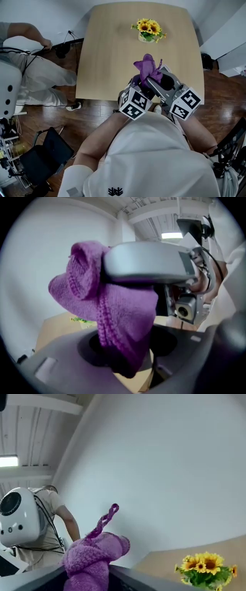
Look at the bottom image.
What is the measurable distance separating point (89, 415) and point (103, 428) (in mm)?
352

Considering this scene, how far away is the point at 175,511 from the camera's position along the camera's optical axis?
0.828m

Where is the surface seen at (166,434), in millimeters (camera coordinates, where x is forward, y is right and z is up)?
(840, 346, 443)

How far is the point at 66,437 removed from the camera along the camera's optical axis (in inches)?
63.10

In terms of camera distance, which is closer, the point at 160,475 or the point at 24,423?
the point at 160,475

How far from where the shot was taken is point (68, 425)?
153.0 centimetres

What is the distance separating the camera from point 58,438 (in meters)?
1.700

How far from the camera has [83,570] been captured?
67 millimetres

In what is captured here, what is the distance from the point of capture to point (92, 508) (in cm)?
143.9

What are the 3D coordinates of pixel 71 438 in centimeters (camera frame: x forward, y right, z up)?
(151.6, -74.6, 87.4)

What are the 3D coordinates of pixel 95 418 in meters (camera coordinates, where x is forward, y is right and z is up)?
(1.302, -0.305, 0.983)

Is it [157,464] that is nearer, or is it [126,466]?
[157,464]

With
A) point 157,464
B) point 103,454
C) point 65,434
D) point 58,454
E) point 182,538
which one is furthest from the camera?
point 58,454

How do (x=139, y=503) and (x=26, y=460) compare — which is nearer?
(x=139, y=503)

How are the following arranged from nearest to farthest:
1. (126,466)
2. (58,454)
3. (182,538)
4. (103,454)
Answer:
(182,538), (126,466), (103,454), (58,454)

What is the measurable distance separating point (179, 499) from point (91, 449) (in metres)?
1.150

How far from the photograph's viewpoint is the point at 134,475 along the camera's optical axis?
40.97 inches

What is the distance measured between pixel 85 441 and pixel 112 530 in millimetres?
1267

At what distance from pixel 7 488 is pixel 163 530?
11.734ft

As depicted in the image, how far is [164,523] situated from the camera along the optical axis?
877mm

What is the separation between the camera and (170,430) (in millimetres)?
816

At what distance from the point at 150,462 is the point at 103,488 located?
60.5 centimetres

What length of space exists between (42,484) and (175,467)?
3.306 meters
